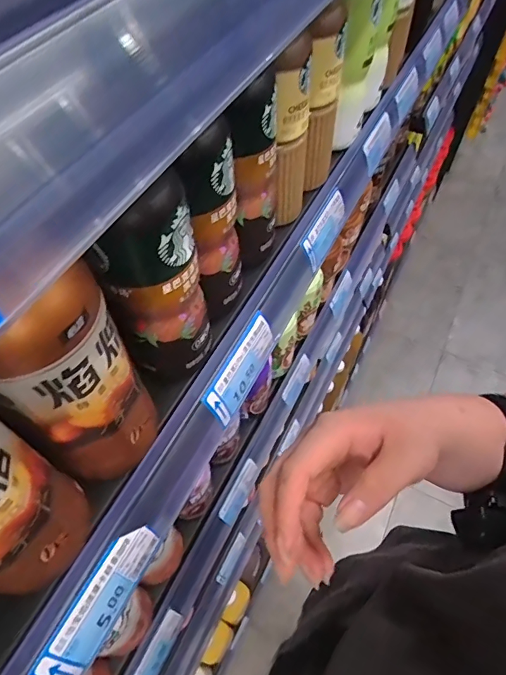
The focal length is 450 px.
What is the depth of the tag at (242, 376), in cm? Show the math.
Edges: (269, 325), (213, 415)
Physical span: about 7.8 cm
Apparent span = sqrt((269 - 213)^2 + (415 - 325)^2) = 106 px
Depth = focal length * physical span / apparent span = 450 * 7.8 / 106 = 33.1 cm
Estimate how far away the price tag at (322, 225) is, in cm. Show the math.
Edges: (337, 189), (313, 272)
Physical span: about 8.0 cm
Apparent span = sqrt((337 - 313)^2 + (272 - 189)^2) = 86 px
Depth = focal length * physical span / apparent span = 450 * 8.0 / 86 = 41.9 cm
